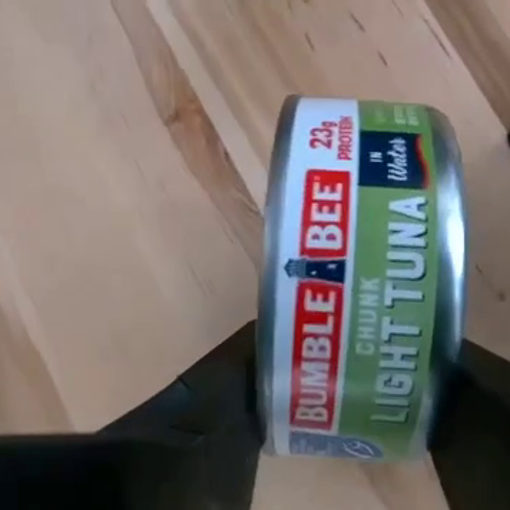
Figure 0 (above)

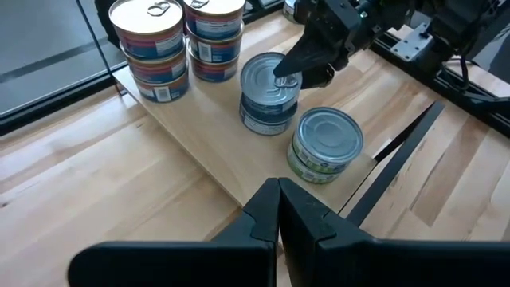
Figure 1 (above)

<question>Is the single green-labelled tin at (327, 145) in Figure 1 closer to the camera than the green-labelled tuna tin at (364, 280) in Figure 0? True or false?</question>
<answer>false</answer>
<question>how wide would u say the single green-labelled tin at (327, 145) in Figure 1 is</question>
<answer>3.3 inches</answer>
